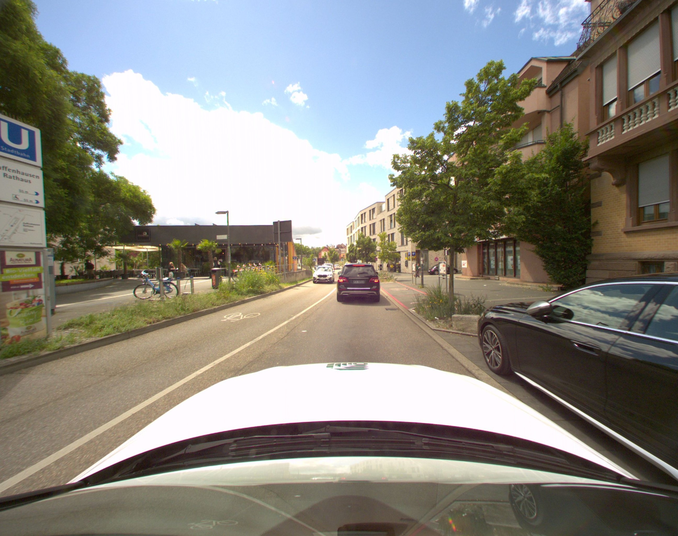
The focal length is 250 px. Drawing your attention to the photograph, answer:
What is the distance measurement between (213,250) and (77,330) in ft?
53.0

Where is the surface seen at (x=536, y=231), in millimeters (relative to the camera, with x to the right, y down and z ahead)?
(8364, -1486, 11005)

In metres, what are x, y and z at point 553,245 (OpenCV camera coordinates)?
(8.76, -0.87, 10.60)

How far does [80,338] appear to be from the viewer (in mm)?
5162

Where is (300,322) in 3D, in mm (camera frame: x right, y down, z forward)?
(-1230, 1563, 7231)

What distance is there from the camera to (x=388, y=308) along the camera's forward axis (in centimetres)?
958

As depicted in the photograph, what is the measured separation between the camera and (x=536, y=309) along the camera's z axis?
265cm

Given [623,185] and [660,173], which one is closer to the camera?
[660,173]

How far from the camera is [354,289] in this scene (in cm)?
1032

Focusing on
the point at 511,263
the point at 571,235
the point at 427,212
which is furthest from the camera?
the point at 511,263

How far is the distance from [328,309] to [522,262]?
12989 millimetres

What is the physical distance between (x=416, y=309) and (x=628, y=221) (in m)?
7.68

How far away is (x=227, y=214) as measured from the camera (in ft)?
43.1

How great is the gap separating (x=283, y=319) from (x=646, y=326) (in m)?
7.11

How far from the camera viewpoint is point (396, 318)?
7.70m

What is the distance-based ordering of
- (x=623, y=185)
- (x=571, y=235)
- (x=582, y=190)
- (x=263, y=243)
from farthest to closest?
(x=263, y=243) → (x=582, y=190) → (x=571, y=235) → (x=623, y=185)

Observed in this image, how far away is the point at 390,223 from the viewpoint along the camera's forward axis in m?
47.1

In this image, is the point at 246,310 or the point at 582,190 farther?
the point at 582,190

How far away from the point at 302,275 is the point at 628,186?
23108 millimetres

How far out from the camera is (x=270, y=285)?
14334 millimetres

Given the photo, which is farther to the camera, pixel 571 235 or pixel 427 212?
pixel 571 235

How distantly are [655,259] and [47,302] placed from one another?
1536 cm

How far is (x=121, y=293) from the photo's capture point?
12441 millimetres
